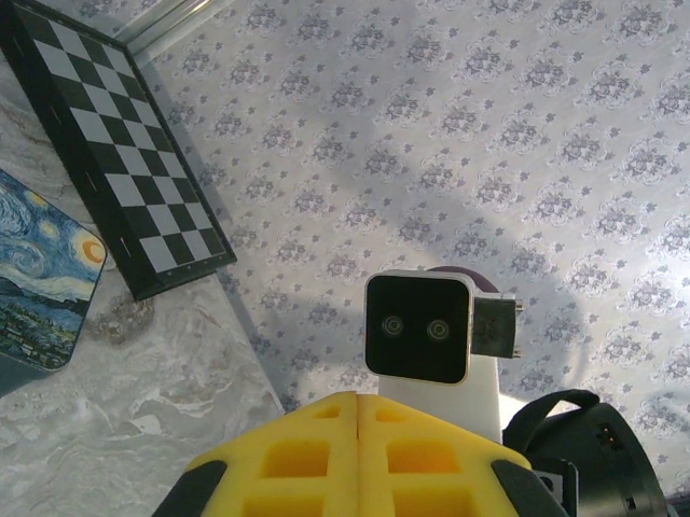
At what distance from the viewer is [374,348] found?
0.170 metres

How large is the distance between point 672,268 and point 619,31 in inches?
13.09

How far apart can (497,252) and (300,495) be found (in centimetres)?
61.9

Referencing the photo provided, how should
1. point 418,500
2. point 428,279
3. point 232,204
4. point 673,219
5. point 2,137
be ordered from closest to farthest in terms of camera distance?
point 418,500 → point 428,279 → point 2,137 → point 673,219 → point 232,204

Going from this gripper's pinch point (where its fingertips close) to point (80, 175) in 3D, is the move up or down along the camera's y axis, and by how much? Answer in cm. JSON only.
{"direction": "up", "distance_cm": 12.7}

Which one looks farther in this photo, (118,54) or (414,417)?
(118,54)

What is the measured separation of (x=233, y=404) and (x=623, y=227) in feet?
1.924

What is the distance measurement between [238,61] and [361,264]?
38.1 centimetres

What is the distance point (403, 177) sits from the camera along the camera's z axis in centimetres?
64.7

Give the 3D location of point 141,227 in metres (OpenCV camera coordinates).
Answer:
(-0.232, -0.035, 0.468)

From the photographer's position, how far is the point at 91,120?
1.542ft

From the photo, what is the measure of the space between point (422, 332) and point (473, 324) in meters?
0.020

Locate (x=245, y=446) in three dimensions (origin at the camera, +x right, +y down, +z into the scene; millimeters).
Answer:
(-17, 30, 68)

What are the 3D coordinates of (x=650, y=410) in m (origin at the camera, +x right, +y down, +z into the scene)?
(0.441, 0.223, 0.613)

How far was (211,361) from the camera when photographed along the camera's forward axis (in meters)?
0.542

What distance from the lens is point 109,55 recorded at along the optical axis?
564 millimetres

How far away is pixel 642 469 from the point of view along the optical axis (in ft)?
0.646

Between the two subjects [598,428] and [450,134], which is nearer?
[598,428]

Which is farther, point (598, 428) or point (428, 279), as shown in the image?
point (598, 428)

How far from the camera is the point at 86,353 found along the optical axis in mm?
385

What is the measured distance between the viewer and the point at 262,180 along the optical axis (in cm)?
69.4

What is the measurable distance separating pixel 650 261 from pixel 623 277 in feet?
0.134

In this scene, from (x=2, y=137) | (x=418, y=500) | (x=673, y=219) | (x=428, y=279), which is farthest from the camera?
(x=673, y=219)

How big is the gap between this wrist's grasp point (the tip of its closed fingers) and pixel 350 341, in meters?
0.610

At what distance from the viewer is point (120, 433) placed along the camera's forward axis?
0.380 meters

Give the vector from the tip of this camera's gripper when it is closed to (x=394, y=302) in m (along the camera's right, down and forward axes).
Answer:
(0.016, -0.018, 0.074)

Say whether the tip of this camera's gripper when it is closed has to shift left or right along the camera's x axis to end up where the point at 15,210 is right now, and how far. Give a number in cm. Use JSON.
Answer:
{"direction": "left", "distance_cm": 24.0}
